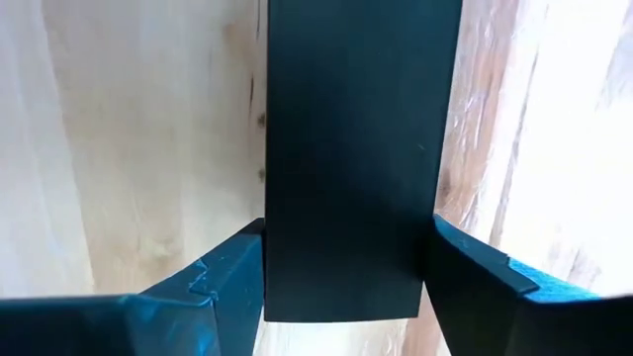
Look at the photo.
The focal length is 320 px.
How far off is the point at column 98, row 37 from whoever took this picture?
131 millimeters.
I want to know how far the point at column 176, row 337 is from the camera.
44 millimeters.
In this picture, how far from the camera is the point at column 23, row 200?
148 millimeters.
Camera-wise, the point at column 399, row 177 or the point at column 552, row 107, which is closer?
The point at column 399, row 177.
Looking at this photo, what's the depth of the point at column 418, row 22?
80 millimeters.
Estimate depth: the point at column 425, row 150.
89 millimeters.
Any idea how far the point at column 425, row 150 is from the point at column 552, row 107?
131 millimeters.
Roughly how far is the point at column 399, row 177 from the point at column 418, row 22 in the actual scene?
40 millimeters.
